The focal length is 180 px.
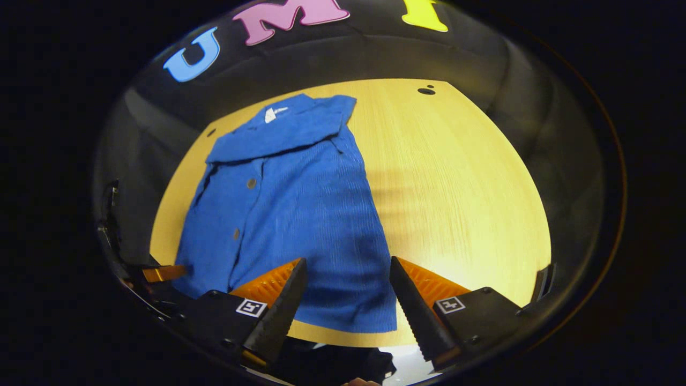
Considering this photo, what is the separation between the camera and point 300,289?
0.116m

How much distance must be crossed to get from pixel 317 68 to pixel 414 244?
64.5 centimetres

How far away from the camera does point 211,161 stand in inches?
11.75

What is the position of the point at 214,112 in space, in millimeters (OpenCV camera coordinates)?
(-628, -466, 555)

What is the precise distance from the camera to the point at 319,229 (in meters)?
0.207

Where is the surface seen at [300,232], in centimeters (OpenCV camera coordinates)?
(-5.5, 5.1, 20.9)

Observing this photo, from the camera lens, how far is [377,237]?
0.189m

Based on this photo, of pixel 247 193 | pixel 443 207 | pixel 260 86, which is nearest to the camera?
pixel 443 207

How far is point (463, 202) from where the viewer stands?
193mm

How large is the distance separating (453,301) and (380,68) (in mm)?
676

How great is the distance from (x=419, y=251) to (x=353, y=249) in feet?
0.250

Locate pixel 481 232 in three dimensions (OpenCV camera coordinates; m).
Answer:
(0.175, 0.051, 0.165)

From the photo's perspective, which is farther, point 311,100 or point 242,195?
point 311,100

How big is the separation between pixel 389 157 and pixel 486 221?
184 millimetres

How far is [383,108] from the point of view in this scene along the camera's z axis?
349 millimetres

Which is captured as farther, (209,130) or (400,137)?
(209,130)

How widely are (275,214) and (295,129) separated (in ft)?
0.737

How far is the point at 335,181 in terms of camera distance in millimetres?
239

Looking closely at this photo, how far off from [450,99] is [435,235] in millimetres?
447

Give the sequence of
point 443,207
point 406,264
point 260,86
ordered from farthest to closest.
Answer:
1. point 260,86
2. point 443,207
3. point 406,264

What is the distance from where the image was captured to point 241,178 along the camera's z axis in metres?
0.290

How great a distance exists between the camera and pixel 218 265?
19.4cm

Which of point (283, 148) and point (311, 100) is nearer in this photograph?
point (283, 148)
